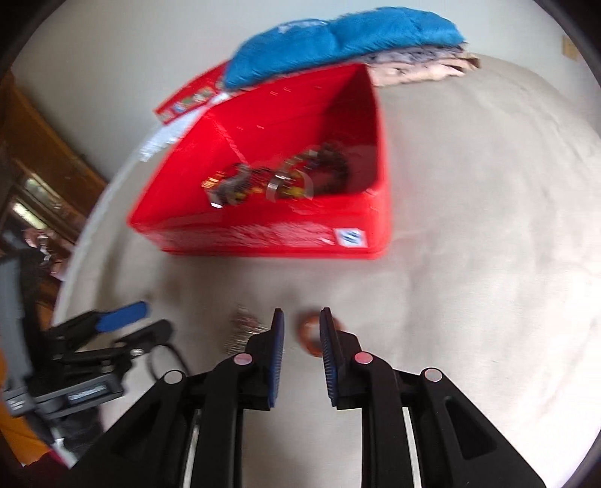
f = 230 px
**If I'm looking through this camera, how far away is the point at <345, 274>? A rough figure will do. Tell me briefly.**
The point at <345, 274> appears at a camera distance of 16 cm.

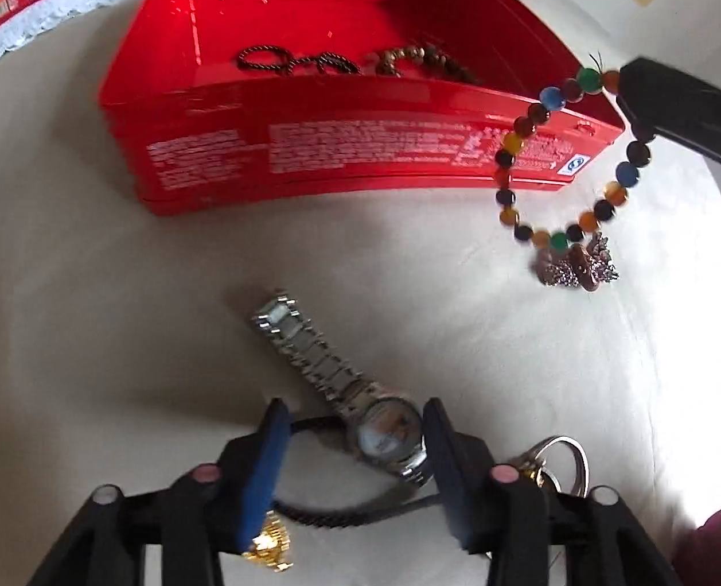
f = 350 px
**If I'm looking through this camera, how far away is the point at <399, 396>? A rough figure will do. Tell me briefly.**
The point at <399, 396> appears at a camera distance of 11 cm.

